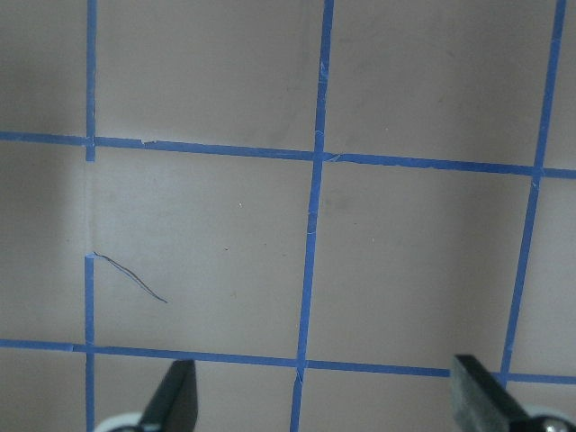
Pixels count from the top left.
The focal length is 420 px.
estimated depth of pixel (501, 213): 459mm
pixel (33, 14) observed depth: 431mm
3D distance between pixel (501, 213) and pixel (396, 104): 167mm
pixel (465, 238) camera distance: 464mm
